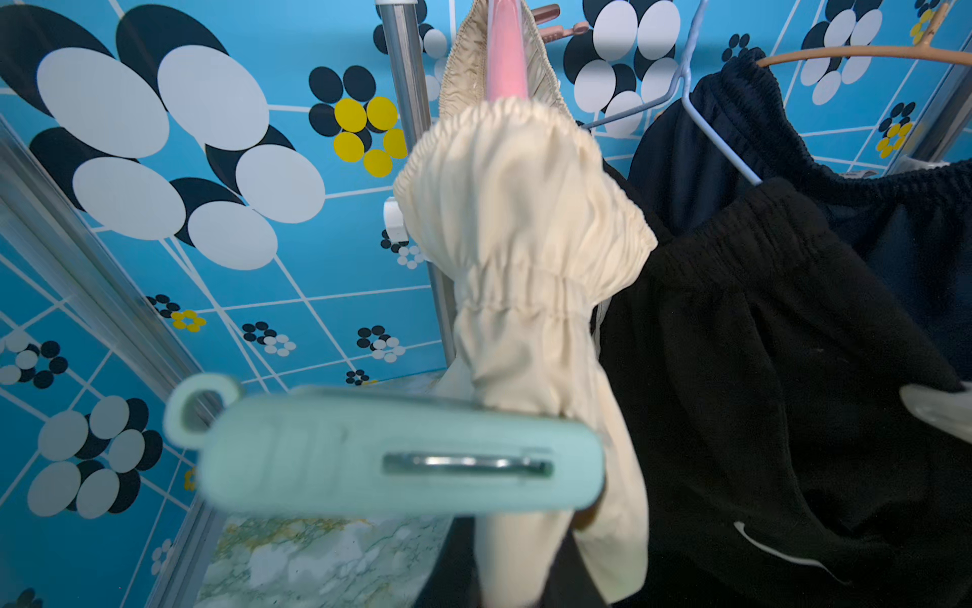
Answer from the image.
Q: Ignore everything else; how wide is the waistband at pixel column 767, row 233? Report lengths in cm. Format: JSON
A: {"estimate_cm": 4.3}
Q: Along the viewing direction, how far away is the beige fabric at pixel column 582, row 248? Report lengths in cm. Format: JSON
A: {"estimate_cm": 7.7}
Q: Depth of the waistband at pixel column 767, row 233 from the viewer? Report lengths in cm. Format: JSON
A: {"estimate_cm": 17.7}
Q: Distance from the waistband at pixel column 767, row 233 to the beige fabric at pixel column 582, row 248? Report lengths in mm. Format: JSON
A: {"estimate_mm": 157}
